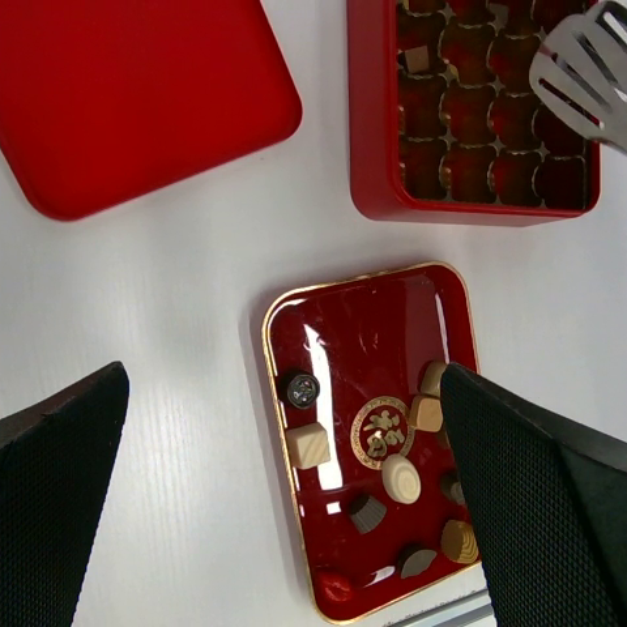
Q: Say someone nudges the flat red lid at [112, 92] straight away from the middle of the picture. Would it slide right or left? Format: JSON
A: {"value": "left"}
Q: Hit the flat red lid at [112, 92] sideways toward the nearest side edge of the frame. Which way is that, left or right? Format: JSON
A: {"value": "left"}
